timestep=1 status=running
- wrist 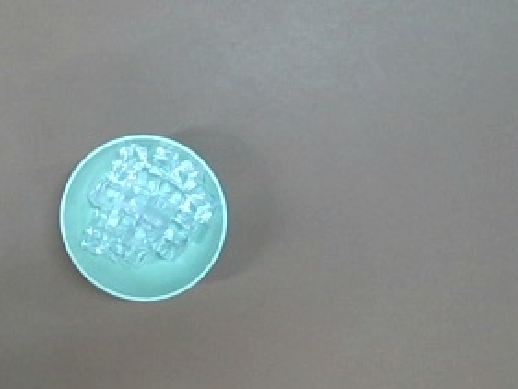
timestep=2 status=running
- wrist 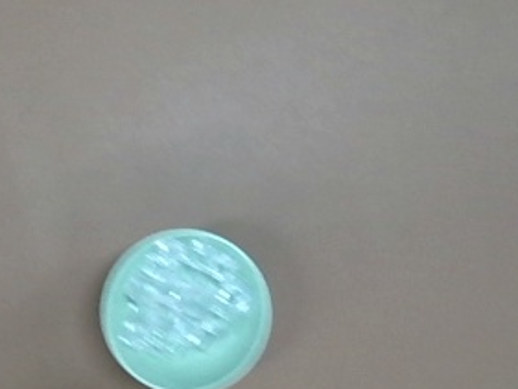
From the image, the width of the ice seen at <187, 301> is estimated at 10.7 cm.
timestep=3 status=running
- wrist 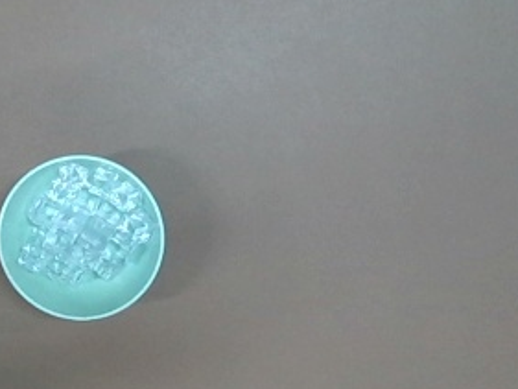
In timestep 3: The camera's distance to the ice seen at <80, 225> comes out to 60.0 cm.
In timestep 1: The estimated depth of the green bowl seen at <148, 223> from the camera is 60.2 cm.
